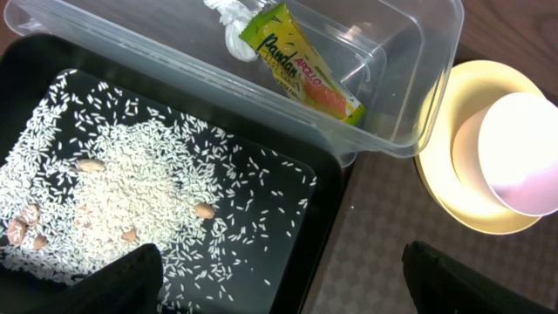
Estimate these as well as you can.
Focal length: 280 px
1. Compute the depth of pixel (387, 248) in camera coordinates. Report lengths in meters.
0.284 metres
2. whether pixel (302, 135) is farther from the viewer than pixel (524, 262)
nope
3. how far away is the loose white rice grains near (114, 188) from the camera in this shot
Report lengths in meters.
0.240 metres
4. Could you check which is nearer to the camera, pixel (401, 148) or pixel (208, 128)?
pixel (401, 148)
